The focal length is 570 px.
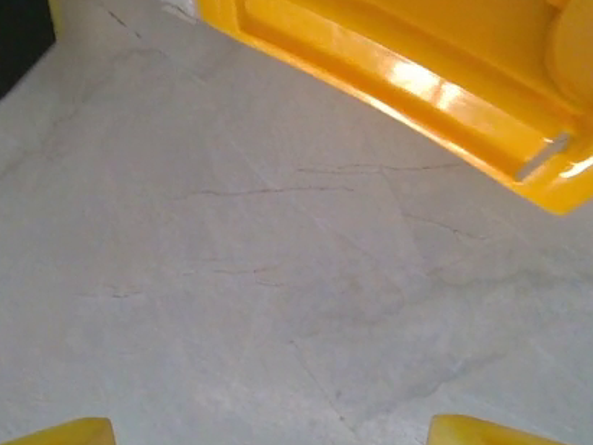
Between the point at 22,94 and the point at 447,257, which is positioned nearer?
the point at 447,257

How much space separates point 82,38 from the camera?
0.224 metres

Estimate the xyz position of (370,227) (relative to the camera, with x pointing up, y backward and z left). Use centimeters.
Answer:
(-0.2, -20.3, -2.6)

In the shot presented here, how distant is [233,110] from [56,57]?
0.083 metres

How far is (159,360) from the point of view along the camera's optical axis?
24.6 cm

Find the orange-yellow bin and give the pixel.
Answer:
(411,85)

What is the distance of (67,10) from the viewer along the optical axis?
0.734ft

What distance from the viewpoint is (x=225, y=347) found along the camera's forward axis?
0.233 metres

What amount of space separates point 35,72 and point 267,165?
0.112m

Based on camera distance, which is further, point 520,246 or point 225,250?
point 225,250

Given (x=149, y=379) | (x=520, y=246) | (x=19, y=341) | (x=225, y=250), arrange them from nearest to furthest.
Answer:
(x=520, y=246)
(x=225, y=250)
(x=149, y=379)
(x=19, y=341)

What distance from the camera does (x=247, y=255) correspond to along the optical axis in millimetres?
221

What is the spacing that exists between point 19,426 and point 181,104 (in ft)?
0.643

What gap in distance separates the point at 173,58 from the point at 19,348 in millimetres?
167

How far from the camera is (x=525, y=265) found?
18.9cm

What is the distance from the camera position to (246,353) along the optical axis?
0.231 metres

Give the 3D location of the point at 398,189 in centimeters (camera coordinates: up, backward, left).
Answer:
(1.1, -19.7, -3.5)

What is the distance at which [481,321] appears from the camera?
0.197 m
